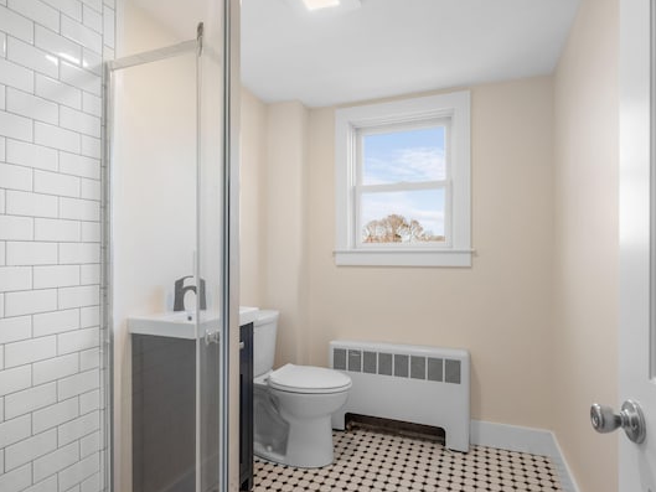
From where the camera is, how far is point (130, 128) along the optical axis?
0.98m

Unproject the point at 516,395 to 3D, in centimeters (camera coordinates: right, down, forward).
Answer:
(114, 91, 230)

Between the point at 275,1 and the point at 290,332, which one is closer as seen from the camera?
the point at 275,1

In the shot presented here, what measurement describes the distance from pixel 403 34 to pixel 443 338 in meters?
1.76

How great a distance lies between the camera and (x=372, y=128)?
2788mm

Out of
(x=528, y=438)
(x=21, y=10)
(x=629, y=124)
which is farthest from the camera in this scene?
(x=528, y=438)

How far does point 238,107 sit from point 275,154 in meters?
1.86

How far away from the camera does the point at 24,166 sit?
821 millimetres

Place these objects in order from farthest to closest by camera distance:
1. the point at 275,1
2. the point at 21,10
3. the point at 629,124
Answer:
the point at 275,1
the point at 21,10
the point at 629,124

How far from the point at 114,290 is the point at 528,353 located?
7.31 ft

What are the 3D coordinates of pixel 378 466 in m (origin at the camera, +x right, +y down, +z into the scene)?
(0.28, 1.19, 2.06)

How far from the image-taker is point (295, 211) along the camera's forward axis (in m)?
2.69

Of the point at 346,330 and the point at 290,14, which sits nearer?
the point at 290,14

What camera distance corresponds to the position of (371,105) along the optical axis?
8.76 feet

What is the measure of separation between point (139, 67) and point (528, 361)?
2.40 metres

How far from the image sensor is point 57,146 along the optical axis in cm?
88

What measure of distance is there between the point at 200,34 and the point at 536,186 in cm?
203

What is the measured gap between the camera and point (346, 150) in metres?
2.73

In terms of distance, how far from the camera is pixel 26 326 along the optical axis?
84 centimetres

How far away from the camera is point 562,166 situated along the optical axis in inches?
78.6

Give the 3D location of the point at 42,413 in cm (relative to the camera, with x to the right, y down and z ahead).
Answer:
(-64, 38, 87)

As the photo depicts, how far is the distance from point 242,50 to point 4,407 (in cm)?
187

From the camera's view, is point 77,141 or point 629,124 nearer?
point 629,124
